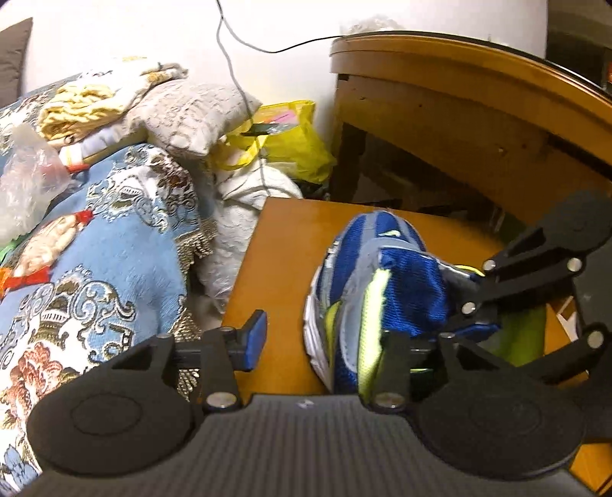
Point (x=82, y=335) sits 13.4 centimeters from the camera.
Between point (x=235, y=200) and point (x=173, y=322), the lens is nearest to point (x=173, y=322).
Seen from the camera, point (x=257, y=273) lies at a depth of 28.8 centimeters.
